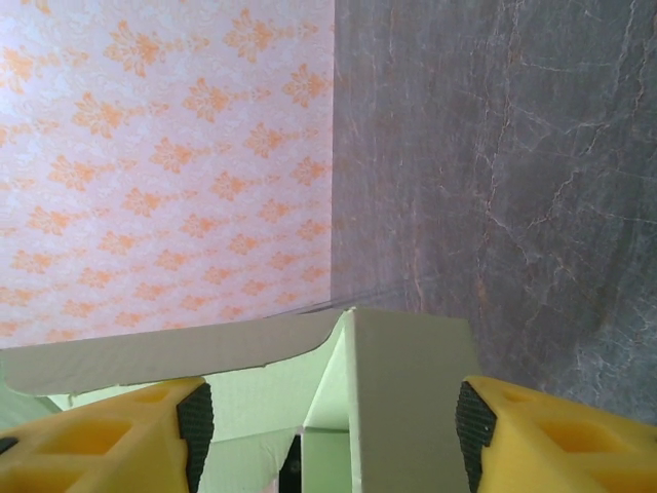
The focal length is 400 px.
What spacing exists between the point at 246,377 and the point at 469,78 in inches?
8.28

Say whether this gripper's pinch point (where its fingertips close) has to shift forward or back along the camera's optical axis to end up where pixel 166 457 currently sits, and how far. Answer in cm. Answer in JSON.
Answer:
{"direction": "back", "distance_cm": 2.3}

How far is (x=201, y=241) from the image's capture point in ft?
2.209

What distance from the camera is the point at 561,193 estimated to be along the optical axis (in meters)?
0.196

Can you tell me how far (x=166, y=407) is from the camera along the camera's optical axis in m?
0.073

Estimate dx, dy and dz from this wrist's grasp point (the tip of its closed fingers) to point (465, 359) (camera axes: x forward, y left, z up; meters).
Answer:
(0.029, -0.040, 0.000)

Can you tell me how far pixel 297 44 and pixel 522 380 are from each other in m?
0.417

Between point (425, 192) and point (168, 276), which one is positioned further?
point (168, 276)

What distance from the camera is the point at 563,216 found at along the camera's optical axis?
0.198 metres

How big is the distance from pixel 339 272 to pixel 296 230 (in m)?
0.113

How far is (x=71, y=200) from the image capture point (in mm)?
537

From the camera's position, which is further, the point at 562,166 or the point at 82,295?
the point at 82,295

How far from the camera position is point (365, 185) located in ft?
1.579

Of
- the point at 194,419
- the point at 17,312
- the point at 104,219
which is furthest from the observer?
the point at 17,312

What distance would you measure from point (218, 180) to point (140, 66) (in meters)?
0.187

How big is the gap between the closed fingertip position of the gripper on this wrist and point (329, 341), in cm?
4.7

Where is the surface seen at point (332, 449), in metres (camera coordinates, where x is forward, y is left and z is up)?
(0.231, 0.000, -0.119)

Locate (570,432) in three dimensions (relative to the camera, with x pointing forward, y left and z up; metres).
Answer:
(0.070, -0.042, -0.033)

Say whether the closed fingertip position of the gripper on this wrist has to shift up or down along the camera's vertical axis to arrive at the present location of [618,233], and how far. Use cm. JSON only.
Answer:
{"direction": "up", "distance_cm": 3.9}

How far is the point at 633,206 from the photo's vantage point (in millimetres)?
161

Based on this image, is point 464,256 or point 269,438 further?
point 464,256

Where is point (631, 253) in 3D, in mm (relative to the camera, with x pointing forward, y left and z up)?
(166, -125, -4)

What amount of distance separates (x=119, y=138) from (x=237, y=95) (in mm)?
155

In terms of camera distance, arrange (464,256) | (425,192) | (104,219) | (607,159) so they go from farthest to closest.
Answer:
1. (104,219)
2. (425,192)
3. (464,256)
4. (607,159)

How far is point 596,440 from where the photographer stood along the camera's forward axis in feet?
0.221

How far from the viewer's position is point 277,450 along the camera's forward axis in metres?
0.239

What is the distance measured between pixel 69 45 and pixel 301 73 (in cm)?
24.6
